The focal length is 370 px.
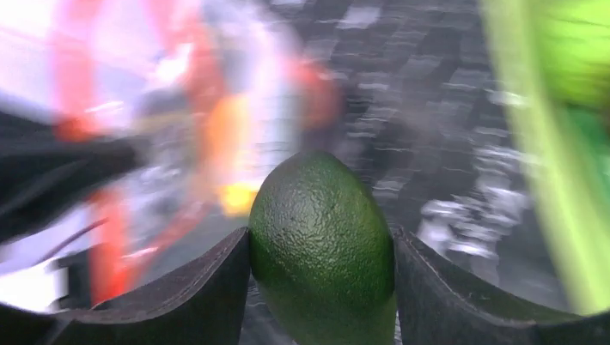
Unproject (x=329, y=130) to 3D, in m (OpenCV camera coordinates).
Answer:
(0.027, -0.046, 0.411)

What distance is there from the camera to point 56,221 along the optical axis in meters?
0.23

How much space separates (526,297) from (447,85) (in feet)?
0.62

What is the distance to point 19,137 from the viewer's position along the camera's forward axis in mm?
204

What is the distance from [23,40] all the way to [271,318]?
543 mm

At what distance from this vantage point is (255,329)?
436 millimetres

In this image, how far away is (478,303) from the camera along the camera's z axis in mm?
71

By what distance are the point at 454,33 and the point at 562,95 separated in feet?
0.44

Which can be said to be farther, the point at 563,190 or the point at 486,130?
the point at 486,130

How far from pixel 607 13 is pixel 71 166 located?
32.4cm

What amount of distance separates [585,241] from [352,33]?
308mm

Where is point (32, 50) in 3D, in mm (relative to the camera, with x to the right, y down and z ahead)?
(-409, -184, 587)

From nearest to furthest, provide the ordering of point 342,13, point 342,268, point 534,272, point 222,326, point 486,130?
point 222,326
point 342,268
point 534,272
point 486,130
point 342,13

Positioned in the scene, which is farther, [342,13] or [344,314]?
[342,13]

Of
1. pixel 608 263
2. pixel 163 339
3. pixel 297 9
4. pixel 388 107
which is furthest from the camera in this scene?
pixel 297 9

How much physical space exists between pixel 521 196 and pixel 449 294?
0.24m

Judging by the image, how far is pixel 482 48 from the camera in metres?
0.32

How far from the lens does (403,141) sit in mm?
353

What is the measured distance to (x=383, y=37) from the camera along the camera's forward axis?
1.266 feet

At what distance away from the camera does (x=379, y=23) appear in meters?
0.39

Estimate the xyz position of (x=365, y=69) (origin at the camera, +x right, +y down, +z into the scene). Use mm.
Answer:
(64, -109, 394)

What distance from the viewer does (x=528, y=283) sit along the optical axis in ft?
0.88

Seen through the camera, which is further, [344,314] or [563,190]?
[563,190]
